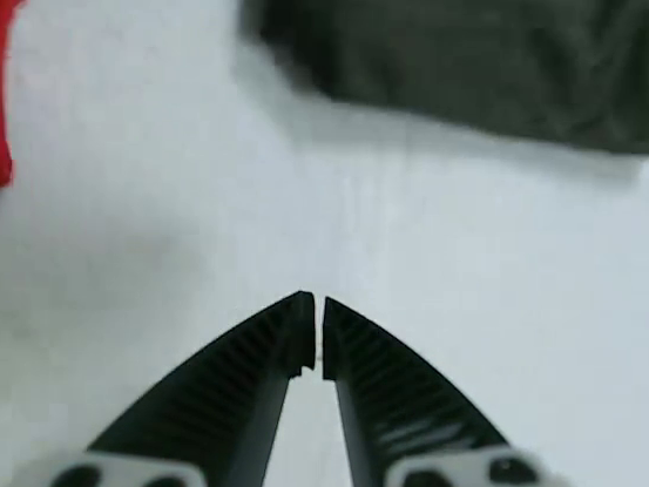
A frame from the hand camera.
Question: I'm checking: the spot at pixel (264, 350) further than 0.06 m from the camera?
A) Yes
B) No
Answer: A) Yes

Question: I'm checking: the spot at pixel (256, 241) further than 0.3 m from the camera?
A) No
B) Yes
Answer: A) No

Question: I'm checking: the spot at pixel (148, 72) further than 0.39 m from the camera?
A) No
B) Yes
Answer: A) No

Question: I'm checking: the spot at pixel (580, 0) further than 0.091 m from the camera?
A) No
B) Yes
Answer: B) Yes

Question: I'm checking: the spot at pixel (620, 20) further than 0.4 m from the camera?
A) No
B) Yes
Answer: A) No

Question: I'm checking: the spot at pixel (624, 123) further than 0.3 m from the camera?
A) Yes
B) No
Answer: B) No

